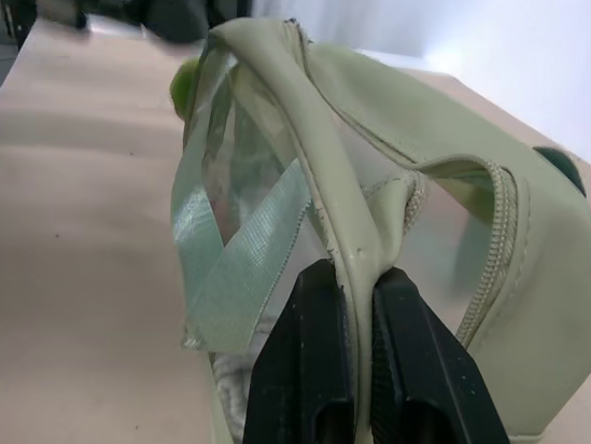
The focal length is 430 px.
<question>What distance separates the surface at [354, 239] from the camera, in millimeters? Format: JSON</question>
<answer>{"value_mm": 81}</answer>
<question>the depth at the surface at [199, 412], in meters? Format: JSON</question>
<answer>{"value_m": 0.200}</answer>
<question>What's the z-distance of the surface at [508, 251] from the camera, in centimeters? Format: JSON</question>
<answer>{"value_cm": 8.9}</answer>
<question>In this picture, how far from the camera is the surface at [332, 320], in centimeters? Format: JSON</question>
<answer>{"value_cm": 6.8}</answer>
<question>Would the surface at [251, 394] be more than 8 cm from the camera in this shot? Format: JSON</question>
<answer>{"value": false}</answer>
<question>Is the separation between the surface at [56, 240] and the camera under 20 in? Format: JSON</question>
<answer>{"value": true}</answer>
